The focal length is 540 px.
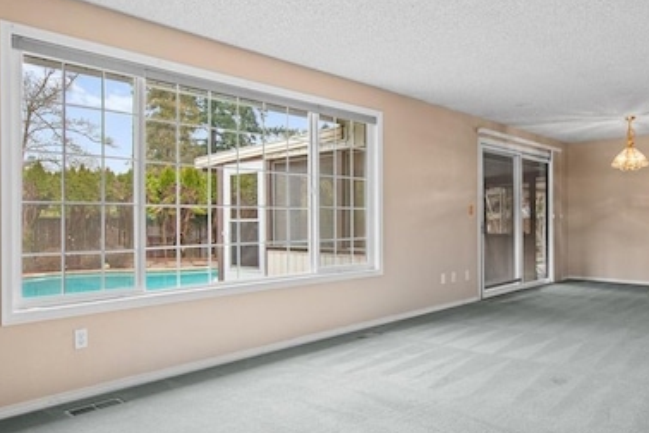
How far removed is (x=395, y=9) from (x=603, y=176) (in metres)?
7.08

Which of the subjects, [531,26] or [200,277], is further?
[200,277]

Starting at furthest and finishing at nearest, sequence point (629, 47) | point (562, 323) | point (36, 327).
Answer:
1. point (562, 323)
2. point (629, 47)
3. point (36, 327)

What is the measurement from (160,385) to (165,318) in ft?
1.49

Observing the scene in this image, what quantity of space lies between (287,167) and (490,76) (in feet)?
7.09

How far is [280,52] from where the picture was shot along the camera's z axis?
454 cm

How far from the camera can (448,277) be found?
22.2 feet

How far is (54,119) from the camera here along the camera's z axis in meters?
3.59

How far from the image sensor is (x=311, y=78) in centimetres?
505

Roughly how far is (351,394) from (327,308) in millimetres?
1659

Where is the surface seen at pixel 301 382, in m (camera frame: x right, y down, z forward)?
(-0.15, 1.14, 3.85)

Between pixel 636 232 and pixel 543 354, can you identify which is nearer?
pixel 543 354

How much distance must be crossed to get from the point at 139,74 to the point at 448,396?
9.94ft

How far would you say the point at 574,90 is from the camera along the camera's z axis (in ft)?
18.3

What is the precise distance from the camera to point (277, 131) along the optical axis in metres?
4.92

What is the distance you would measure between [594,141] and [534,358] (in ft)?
20.5

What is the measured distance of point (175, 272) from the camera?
4142 millimetres

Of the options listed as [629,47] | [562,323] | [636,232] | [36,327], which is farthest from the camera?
[636,232]

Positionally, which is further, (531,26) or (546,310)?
(546,310)

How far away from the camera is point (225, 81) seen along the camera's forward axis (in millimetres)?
4367

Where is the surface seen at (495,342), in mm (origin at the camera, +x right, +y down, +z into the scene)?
(1558, 1139, 4855)

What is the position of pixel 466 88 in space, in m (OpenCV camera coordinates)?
(1.52, -1.37, 5.64)

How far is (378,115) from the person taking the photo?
18.8 feet
